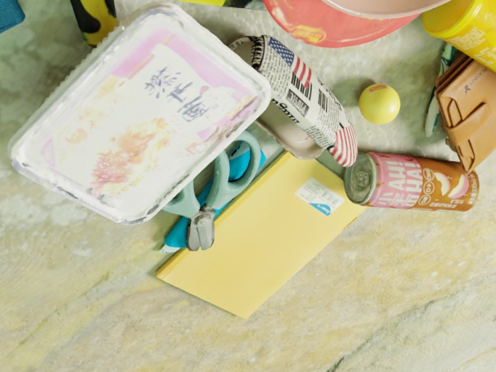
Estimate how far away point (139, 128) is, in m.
0.55
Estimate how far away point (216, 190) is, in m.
0.69
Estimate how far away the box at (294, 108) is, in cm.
66.0
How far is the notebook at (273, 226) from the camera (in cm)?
79.5
